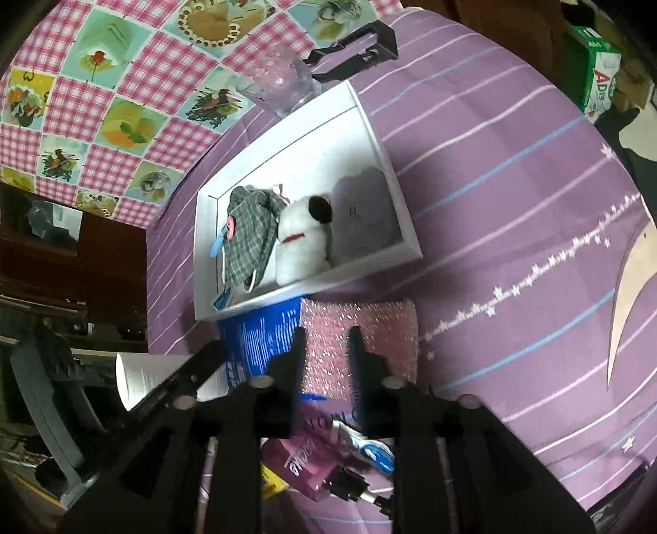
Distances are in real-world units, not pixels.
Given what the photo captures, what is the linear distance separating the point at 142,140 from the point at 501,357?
58.1 centimetres

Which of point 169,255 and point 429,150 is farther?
point 169,255

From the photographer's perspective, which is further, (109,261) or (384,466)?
(109,261)

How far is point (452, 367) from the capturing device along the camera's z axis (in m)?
0.156

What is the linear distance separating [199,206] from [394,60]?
0.336 metres

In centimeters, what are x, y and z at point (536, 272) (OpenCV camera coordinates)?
(14.7, 0.2, 13.0)

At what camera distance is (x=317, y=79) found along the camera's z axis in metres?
0.272

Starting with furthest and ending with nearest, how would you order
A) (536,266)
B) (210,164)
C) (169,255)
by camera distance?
(169,255), (210,164), (536,266)

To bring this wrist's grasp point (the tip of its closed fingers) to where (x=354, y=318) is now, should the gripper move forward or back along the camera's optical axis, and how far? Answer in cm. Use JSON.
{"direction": "forward", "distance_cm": 5.7}

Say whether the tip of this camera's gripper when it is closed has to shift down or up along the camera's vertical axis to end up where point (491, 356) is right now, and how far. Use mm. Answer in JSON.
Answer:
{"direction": "down", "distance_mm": 23}

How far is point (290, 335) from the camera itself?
0.229m

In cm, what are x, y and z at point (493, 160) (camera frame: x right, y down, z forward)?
(13.5, -8.8, 15.5)

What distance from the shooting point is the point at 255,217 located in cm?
23.2

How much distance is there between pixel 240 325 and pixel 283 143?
22.8cm

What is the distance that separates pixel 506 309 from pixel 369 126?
0.174m

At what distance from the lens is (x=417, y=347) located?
171mm

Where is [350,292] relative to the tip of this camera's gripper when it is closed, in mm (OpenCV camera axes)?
(20, -18, 84)

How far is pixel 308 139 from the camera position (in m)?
0.273

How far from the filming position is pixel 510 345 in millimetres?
134

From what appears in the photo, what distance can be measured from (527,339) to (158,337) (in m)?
0.613

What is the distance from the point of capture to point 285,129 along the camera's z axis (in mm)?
262

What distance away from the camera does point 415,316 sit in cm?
17.1

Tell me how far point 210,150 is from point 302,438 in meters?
0.508

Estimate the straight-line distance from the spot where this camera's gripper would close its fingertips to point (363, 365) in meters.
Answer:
0.043

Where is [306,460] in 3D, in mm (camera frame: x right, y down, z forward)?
(-15, 146, 154)

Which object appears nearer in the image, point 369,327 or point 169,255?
point 369,327

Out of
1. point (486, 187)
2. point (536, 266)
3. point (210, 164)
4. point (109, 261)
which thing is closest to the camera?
point (536, 266)
